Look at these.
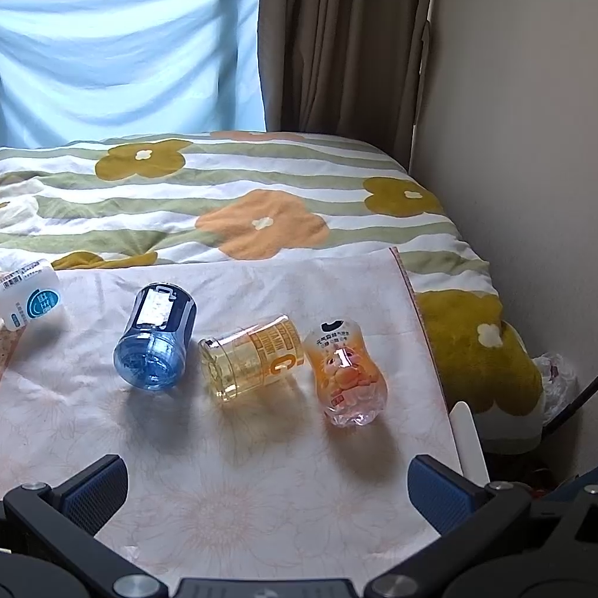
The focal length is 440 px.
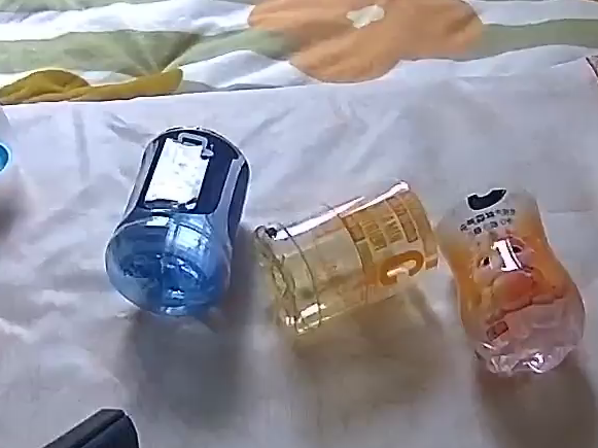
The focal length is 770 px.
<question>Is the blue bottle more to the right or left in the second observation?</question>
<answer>Left</answer>
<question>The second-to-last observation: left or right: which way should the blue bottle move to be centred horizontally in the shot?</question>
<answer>Right</answer>
